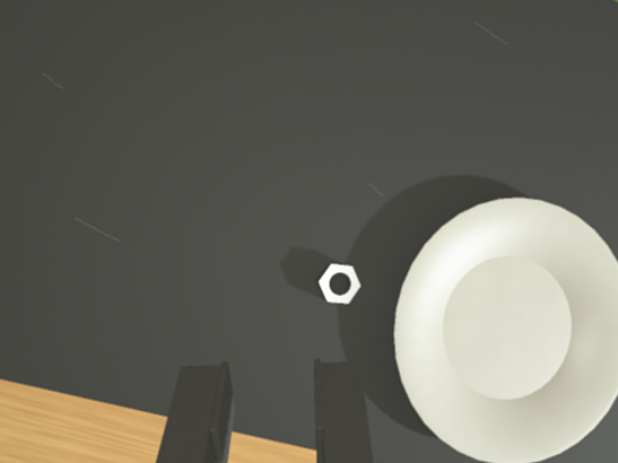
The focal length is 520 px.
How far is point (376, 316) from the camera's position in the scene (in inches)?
11.12

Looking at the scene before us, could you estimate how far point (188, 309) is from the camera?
0.262 metres

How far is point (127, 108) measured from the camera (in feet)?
0.849

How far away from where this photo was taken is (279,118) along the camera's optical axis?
274 millimetres

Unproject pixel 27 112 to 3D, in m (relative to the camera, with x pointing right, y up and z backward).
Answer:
(-0.135, 0.057, -0.250)

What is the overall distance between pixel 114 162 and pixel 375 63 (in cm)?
14.8

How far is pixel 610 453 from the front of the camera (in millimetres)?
310

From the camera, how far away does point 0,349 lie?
24.5 centimetres

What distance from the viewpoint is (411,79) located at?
0.951 feet

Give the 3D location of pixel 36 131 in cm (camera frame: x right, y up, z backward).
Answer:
(-13.1, 4.8, -25.0)

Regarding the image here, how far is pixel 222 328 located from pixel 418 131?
0.497ft

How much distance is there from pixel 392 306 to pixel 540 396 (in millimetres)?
102

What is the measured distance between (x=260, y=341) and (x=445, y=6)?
0.214 m

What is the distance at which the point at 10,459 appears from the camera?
0.245m
